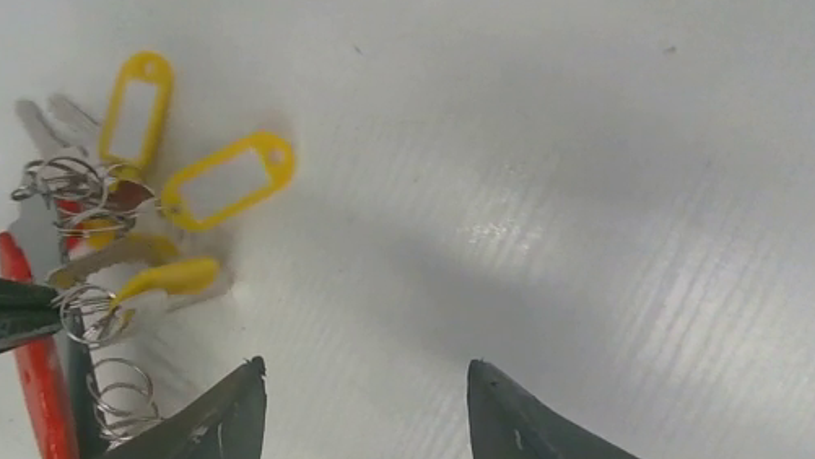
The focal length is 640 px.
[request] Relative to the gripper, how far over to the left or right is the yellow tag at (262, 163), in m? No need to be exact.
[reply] About 0.04 metres to the left.
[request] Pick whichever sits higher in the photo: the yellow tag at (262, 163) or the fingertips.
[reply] The yellow tag at (262, 163) is higher in the photo.
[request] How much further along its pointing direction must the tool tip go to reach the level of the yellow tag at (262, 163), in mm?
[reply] 104 millimetres in the pointing direction.
